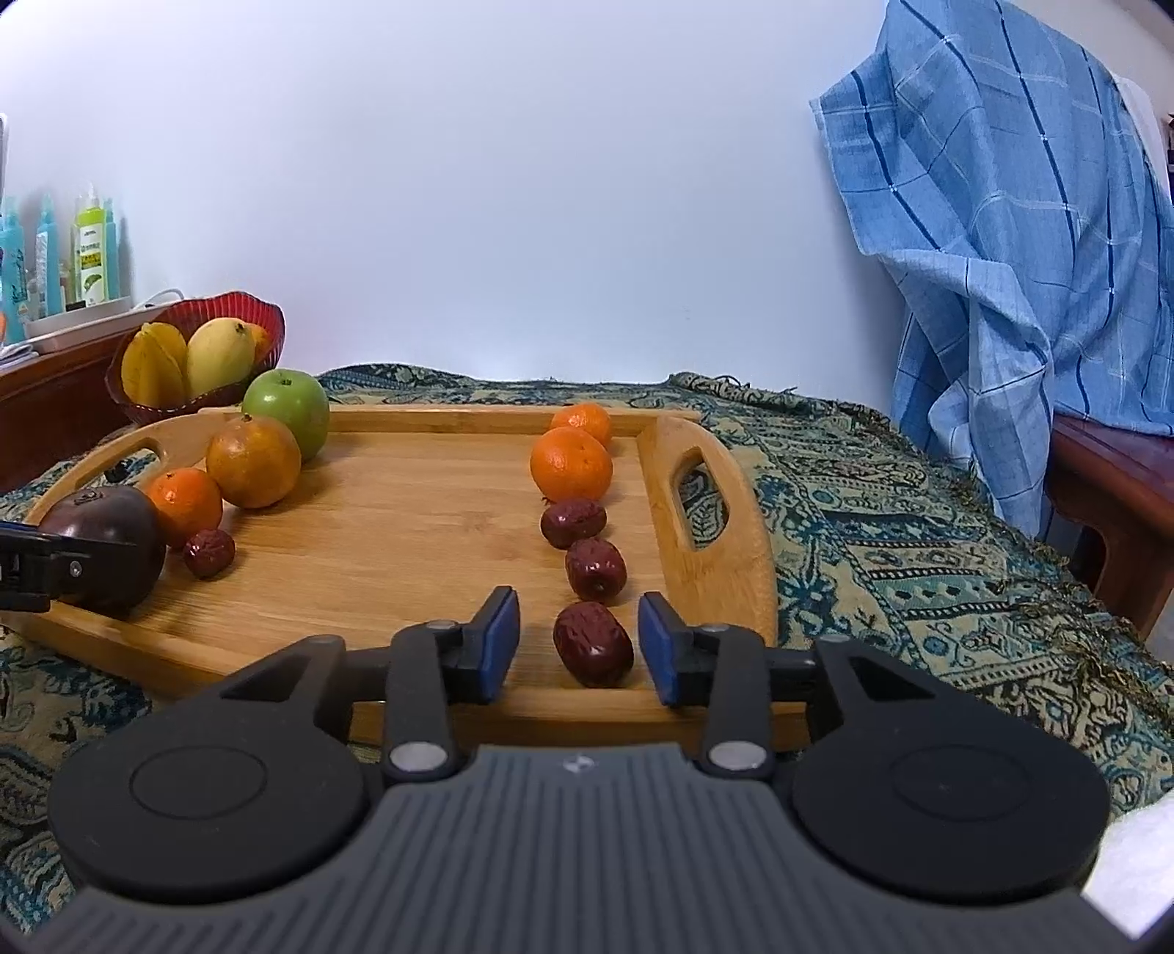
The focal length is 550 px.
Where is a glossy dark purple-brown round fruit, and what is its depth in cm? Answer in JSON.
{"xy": [593, 643], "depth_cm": 15.6}
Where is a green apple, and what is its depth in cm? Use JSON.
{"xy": [287, 395], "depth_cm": 28.8}
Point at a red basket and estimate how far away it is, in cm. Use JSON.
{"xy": [193, 312], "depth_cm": 54.3}
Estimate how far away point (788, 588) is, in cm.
22.0
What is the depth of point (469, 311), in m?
0.67
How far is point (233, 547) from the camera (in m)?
0.21
